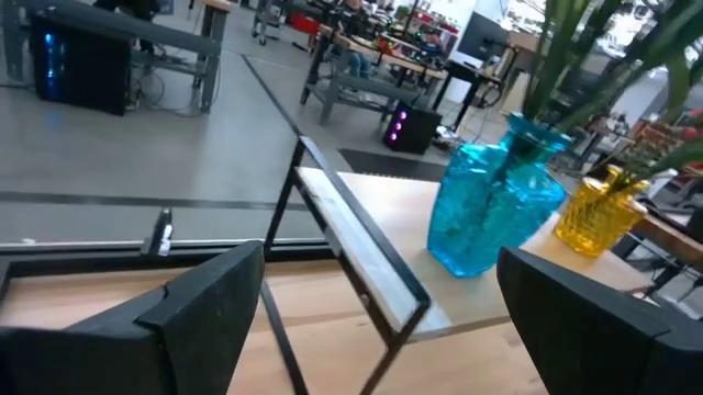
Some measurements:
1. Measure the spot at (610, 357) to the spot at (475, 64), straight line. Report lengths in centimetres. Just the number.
398.2
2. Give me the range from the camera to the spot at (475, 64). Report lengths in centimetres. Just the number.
359.5
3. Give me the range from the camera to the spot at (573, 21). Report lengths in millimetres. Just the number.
221
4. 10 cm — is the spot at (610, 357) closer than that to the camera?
Yes.
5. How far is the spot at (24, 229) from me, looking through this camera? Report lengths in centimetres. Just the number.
135.2
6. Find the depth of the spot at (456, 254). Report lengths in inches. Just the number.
11.0
